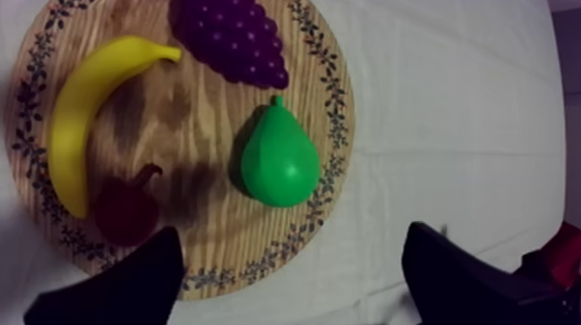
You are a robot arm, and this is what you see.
Which one is closer to the lens, the pear at pixel (277, 163) or the banana at pixel (85, 110), in this image? The banana.
Give me the range from the camera to pixel (203, 209). (Unit: m) Roughly is fine. Approx. 0.29 metres.
Does the grapes at pixel (233, 35) fall at a range of less than 0.1 metres from the camera? Nope.
Quick check: how far is the banana at pixel (85, 110) from the pear at pixel (277, 163)? (Unit: m) Roughly is fine. Approx. 0.15 metres.
please estimate depth for pixel (244, 313)
(Unit: m) Roughly is fine. Approx. 0.32 metres.
Measure how far pixel (139, 93) and the grapes at pixel (233, 35) are from each other. (Unit: m) Roughly is fine. Approx. 0.09 metres.
Quick one: pixel (92, 94) nearer the lens than pixel (139, 93)? Yep.
